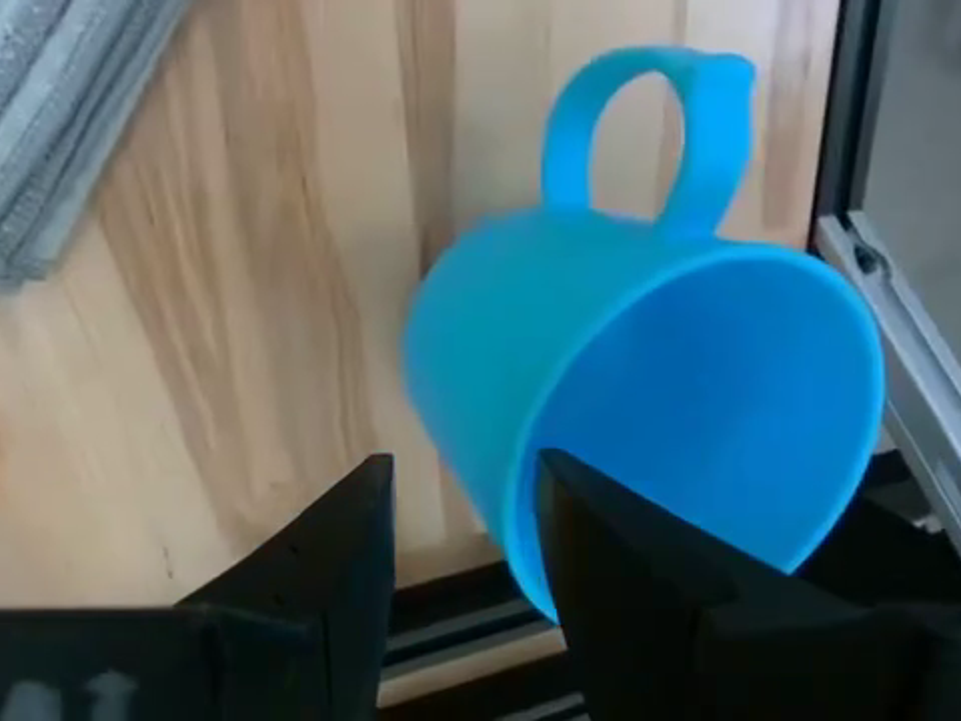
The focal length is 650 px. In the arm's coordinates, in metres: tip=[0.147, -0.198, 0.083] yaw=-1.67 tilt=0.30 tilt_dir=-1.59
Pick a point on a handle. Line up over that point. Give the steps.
Handle: at (709, 79)
Spot straight below the gripper: (341, 331)
Gap right in the picture ≈ 0.048 m
Gap up in the picture ≈ 0.065 m
Picture right, in the arm's axes = (cos(yaw), sin(yaw)) = (cos(-1.67), sin(-1.67)) = (-0.099, -0.995)
Picture up, in the arm's axes = (-sin(yaw), cos(yaw)) = (0.995, -0.099)
Move = gap right × picture right + gap up × picture up = 0.048 × (-0.099, -0.995) + 0.065 × (0.995, -0.099) = (0.060, -0.054) m
New position = tip + move = (0.147, -0.198) + (0.060, -0.054) = (0.207, -0.252) m
Length of the move = √(0.060² + (-0.054)²) = 0.081 m
Lined up before the move (within 0.02 m)? 0.081 ≥ 0.02, so no
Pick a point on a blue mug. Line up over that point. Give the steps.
Blue mug: at (697, 411)
Spot straight below the gripper: (341, 331)
Gap right in the picture ≈ 0.088 m
Gap up in the picture ≈ -0.015 m
Picture right, in the arm's axes = (cos(yaw), sin(yaw)) = (cos(-1.67), sin(-1.67)) = (-0.099, -0.995)
Picture up, in the arm's axes = (-sin(yaw), cos(yaw)) = (0.995, -0.099)
Move = gap right × picture right + gap up × picture up = 0.088 × (-0.099, -0.995) + (-0.015) × (0.995, -0.099) = (-0.024, -0.086) m
New position = tip + move = (0.147, -0.198) + (-0.024, -0.086) = (0.123, -0.284) m
Length of the move = √((-0.024)² + (-0.086)²) = 0.089 m
Lined up before the move (within 0.02 m)? 0.089 ≥ 0.02, so no
